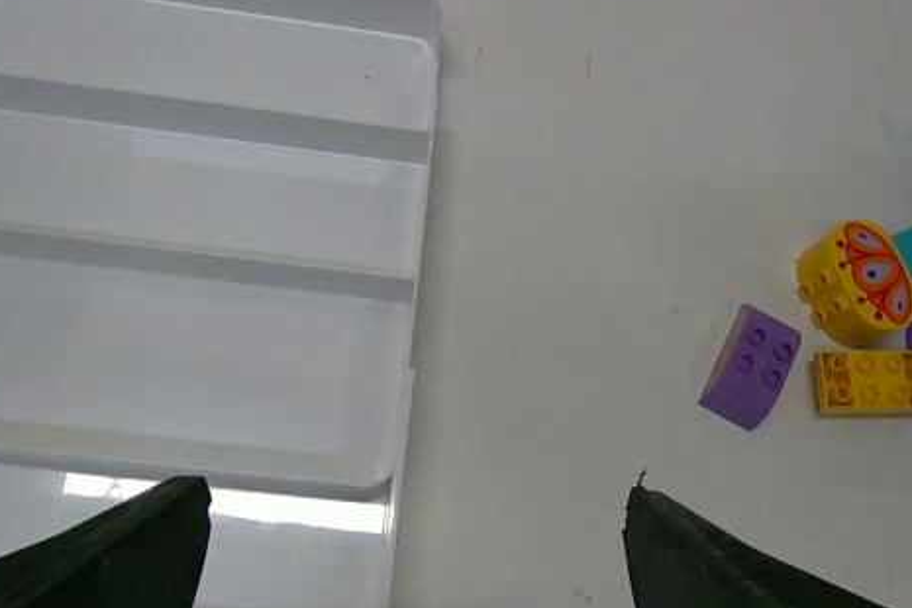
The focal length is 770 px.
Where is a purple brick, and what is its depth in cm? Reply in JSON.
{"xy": [750, 373], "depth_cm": 39.2}
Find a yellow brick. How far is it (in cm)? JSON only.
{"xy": [877, 379], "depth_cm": 39.9}
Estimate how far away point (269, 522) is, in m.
0.369
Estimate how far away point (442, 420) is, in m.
0.389
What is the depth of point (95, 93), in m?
0.390
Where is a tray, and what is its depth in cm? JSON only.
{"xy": [122, 242], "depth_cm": 37.3}
